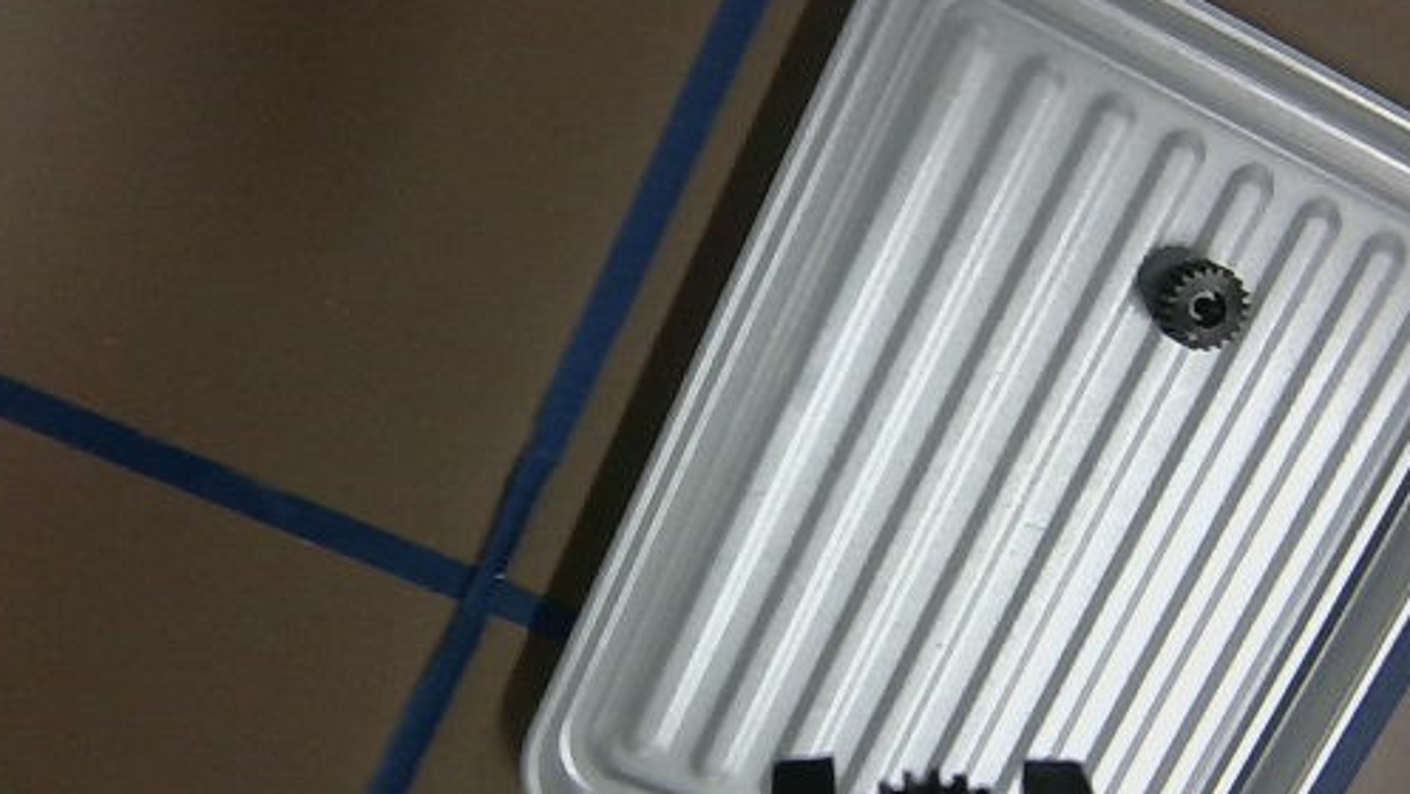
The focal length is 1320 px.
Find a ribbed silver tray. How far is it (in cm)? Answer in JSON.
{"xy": [960, 526], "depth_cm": 34.2}
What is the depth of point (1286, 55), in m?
0.325
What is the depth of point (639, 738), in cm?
34.7
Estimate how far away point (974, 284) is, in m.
0.329
